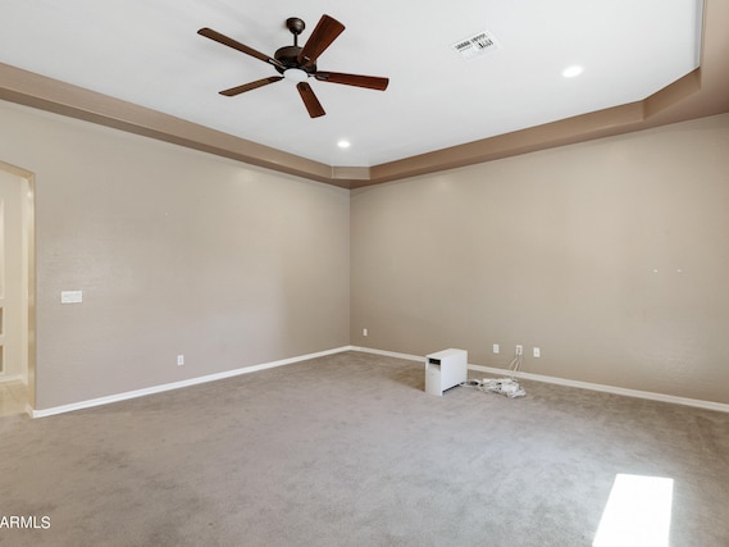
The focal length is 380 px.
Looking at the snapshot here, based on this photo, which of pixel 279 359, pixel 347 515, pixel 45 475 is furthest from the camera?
pixel 279 359

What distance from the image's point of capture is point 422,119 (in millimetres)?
4298

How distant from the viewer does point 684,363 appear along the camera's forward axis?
3.77 meters

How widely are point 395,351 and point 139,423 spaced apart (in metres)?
3.75

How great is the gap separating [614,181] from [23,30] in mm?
5462

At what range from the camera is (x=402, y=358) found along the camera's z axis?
6.03 metres

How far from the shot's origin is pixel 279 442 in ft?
9.87

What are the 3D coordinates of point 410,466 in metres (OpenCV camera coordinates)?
(0.32, 1.33, 2.60)

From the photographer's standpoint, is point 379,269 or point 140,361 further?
point 379,269

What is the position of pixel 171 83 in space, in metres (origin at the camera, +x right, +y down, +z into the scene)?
(-1.76, -1.73, 3.49)

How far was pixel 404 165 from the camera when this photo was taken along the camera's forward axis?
575cm

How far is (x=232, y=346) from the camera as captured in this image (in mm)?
5057

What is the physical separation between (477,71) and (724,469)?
3.46m

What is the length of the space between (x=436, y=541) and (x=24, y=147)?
15.0ft

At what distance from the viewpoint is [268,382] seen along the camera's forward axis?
4.69m

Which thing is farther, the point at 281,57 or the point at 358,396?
the point at 358,396

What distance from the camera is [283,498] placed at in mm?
2241

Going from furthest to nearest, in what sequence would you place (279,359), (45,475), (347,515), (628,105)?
(279,359), (628,105), (45,475), (347,515)

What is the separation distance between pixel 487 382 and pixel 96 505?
370cm

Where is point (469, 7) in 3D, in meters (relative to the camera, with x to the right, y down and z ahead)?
(0.69, -1.74, 2.46)

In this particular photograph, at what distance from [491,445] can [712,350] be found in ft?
8.45

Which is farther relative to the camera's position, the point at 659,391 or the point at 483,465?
the point at 659,391

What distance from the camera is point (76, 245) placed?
12.5ft
